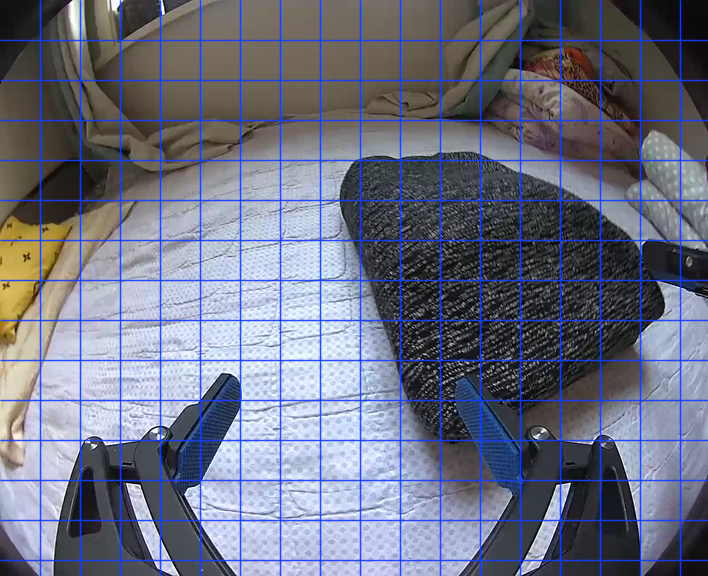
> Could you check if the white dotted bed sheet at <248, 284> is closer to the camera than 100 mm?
No.
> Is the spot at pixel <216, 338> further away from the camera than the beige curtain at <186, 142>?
No.
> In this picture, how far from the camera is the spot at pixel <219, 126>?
Approximately 569 mm.
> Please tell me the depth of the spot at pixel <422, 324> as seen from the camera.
Approximately 158 mm.
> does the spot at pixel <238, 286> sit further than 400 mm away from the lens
No.
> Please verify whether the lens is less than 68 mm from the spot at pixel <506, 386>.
No.
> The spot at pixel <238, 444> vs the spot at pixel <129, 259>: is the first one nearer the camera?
Yes.
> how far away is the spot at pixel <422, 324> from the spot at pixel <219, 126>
Approximately 748 mm.
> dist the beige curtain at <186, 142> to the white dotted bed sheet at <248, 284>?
Approximately 603 mm.
